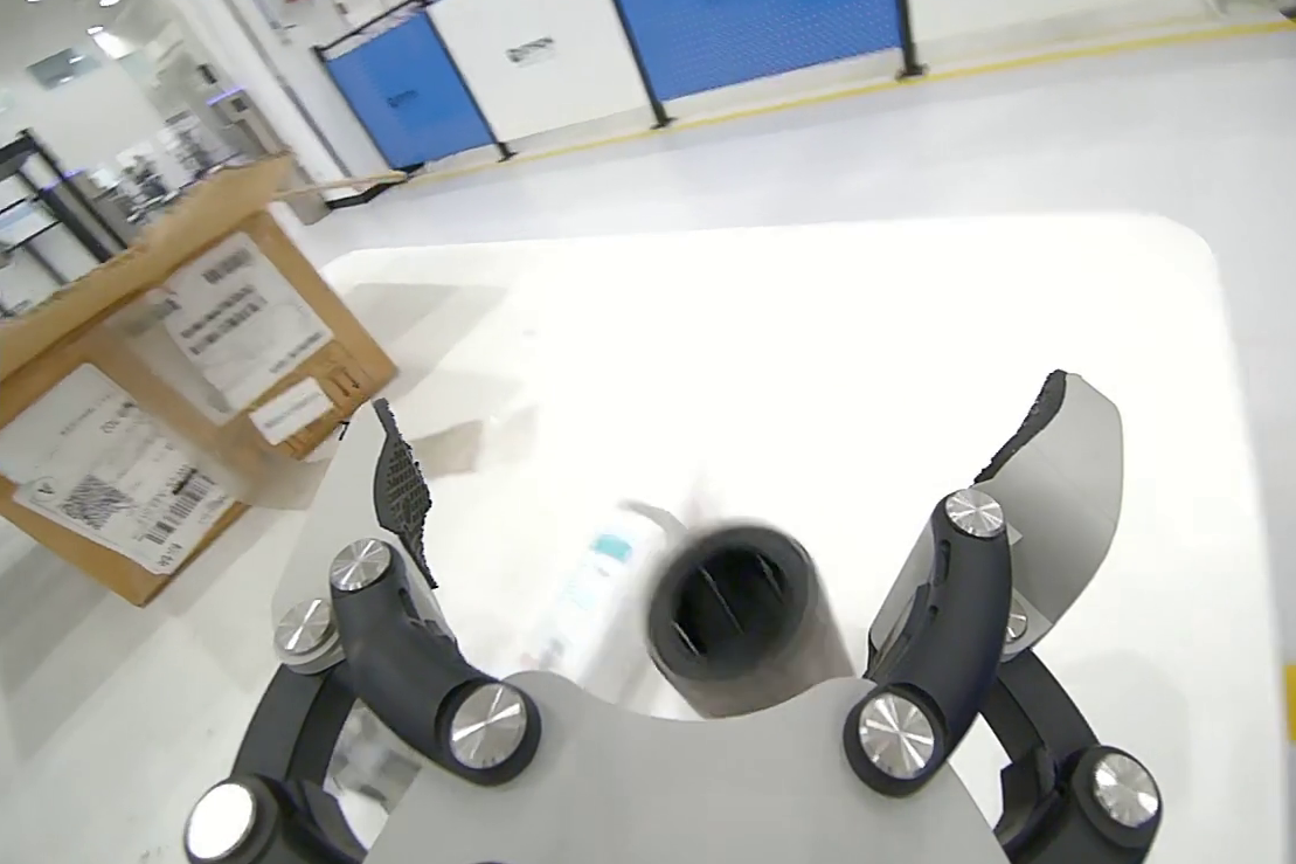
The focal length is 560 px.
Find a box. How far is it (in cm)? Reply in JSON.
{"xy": [191, 367], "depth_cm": 35.6}
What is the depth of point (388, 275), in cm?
68.6
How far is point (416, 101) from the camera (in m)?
4.282
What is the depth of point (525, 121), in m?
3.956
